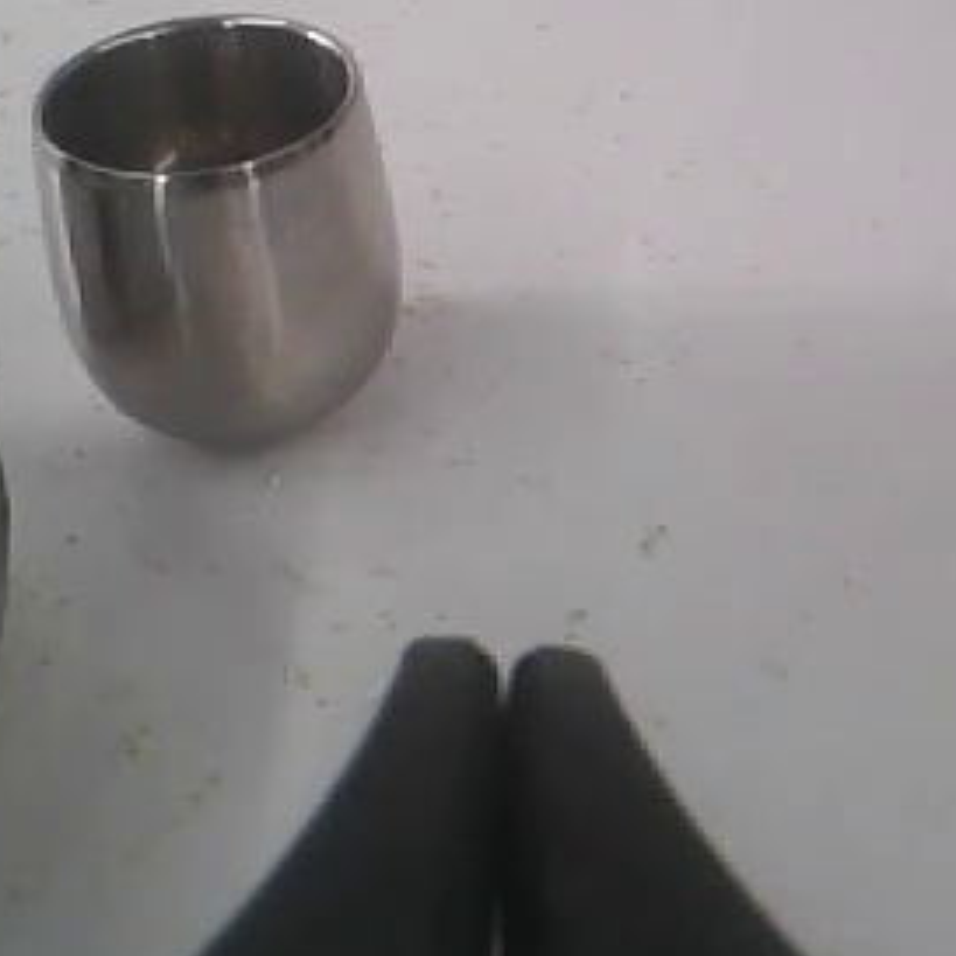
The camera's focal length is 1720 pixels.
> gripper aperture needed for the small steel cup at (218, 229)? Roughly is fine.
7 centimeters.
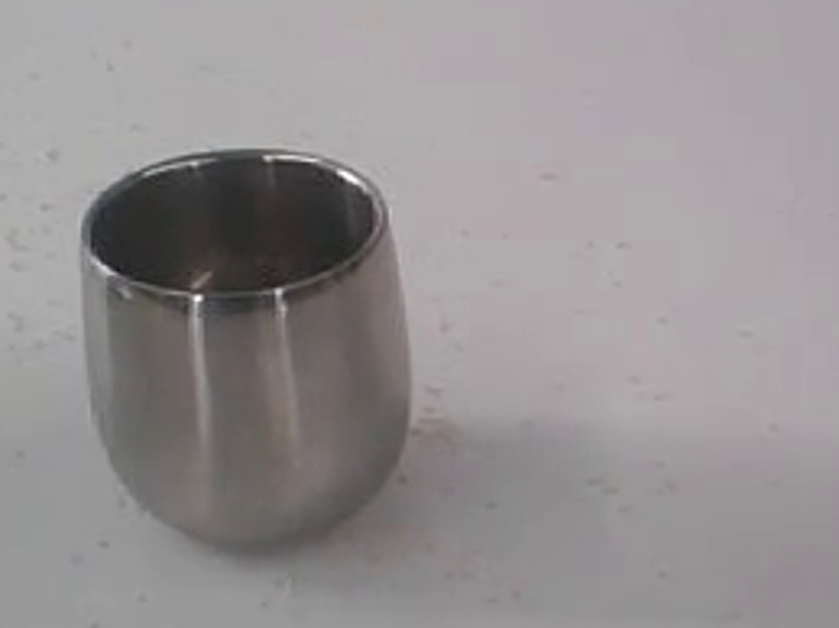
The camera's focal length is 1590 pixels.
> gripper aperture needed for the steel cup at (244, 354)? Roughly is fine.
7 centimeters.
